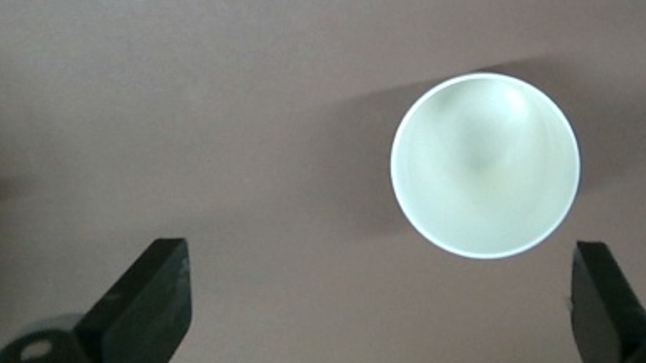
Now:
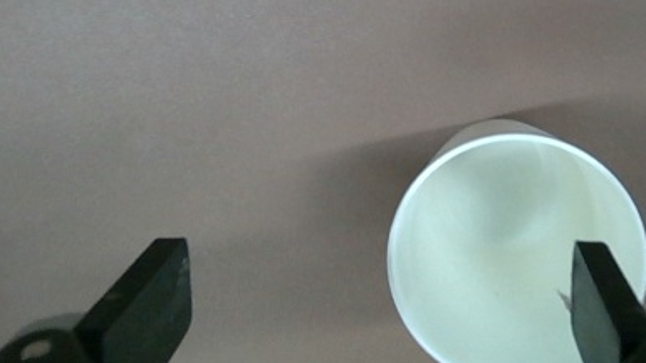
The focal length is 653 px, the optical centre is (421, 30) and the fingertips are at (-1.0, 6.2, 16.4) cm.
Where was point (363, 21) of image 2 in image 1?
out of view
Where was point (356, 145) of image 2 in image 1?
[366, 93]
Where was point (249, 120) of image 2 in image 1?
[280, 74]
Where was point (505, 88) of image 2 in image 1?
[483, 47]
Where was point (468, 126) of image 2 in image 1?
[453, 76]
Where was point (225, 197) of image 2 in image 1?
[262, 136]
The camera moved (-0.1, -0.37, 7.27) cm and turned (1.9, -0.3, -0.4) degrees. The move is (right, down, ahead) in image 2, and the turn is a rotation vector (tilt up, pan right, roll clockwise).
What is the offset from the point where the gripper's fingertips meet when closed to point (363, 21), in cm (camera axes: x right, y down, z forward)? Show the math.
In image 1: out of view, so can't triangulate
Estimated depth ≈ 27.4 cm
Right of the camera = (x - centre x) × depth / focal length = (363 - 421) × 27.4 / 653 = -2.4 cm
Down from the camera = (y - centre y) × depth / focal length = (21 - 30) × 27.4 / 653 = -0.4 cm
From the fingertips = (right, down, depth) - fingertips = (-2.4, -0.4, 27.4) - (-1.0, 6.2, 16.4) = (-1.4, -6.6, 11.0) cm
If I closed now, would that point be between the fingertips? no
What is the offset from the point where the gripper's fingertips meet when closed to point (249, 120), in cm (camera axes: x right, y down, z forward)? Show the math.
In image 1: (280, 74)
Lens distortion: small
Corrected for the turn = (280, 74) rotated by (-1.9, 0.3, 0.4) degrees = (283, 95)
Parallax in x = 283 - 249 = 34 px
Pixels from centre = 283 - 421 = -138 px
Depth = (focal length × move right - pixels from centre × move ahead) / parallax = (653 × (-0.1) - (-138) × 7.27) / 34 = (-65.3 - (-1003.26)) / 34 = 937.96 / 34 = 27.6 cm
Right of the camera = (x - centre x) × depth / focal length = (249 - 421) × 27.6 / 653 = -7.3 cm
Down from the camera = (y - centre y) × depth / focal length = (120 - 30) × 27.6 / 653 = 3.8 cm
From the fingertips = (right, down, depth) - fingertips = (-7.3, 3.8, 27.6) - (-1.0, 6.2, 16.4) = (-6.3, -2.4, 11.2) cm
If I closed now, would that point be between the fingertips? no
